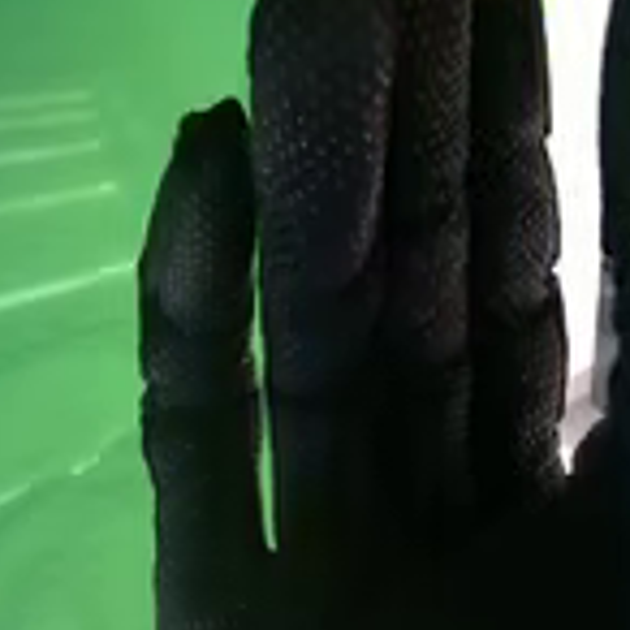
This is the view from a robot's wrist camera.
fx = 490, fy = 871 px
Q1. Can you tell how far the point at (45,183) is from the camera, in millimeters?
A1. ~1017 mm

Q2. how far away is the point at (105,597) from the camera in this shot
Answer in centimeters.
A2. ~128.3 cm

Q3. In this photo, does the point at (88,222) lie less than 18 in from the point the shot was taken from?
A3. no

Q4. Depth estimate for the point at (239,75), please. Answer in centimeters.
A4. ~109.6 cm

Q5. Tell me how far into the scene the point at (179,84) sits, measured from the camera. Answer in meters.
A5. ~1.061 m

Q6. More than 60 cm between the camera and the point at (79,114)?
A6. yes

